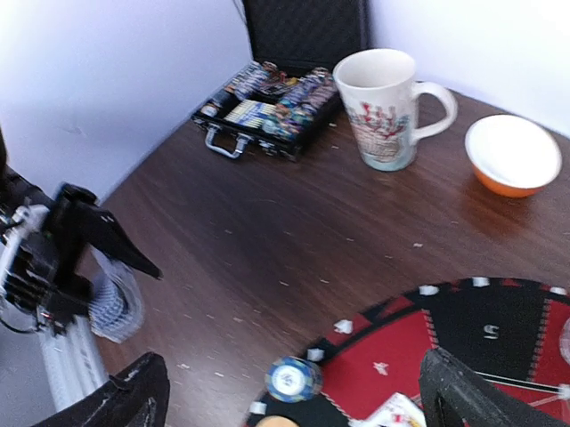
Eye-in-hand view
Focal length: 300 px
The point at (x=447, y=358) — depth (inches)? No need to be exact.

3in

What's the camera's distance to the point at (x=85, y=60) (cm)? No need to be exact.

49cm

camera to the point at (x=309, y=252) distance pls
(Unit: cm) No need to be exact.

36cm

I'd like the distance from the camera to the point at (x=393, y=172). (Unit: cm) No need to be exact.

38cm

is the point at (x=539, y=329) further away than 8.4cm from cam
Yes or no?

yes

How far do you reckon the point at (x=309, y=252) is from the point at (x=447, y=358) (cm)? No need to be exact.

28cm

